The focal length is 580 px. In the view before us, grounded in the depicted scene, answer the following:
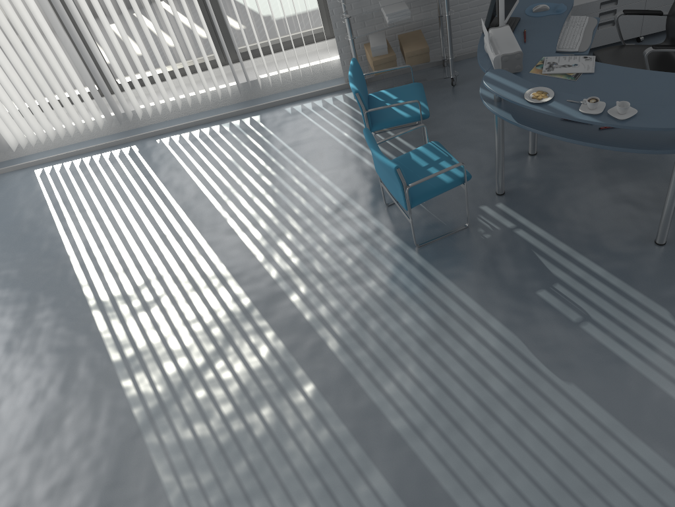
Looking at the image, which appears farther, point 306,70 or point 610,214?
point 306,70

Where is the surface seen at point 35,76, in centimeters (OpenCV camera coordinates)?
(-270, -158, 524)

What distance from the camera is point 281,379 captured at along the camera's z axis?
11.2 ft

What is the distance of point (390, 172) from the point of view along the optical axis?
11.6 ft

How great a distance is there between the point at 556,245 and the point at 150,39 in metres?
3.83

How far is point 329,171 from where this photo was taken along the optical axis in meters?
4.70

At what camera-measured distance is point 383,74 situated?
533 cm

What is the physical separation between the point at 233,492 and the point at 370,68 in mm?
3610

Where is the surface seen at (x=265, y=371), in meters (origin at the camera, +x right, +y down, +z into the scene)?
(-0.43, 0.70, 3.48)

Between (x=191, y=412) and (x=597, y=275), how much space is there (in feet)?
8.24

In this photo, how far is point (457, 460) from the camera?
2.87 meters

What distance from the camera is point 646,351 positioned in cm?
306

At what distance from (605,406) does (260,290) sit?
2.19m

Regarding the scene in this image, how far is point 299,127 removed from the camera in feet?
17.2

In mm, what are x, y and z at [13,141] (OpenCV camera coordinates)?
(-3171, -1094, 5722)

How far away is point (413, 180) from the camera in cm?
378

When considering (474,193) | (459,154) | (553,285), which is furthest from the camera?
(459,154)

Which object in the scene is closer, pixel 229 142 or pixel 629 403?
pixel 629 403

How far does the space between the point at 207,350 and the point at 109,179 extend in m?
2.41

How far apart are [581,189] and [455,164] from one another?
1.02 meters

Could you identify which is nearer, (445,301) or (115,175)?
(445,301)

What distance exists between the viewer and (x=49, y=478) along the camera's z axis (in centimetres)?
329

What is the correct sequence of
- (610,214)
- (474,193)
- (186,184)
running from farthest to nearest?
(186,184) → (474,193) → (610,214)
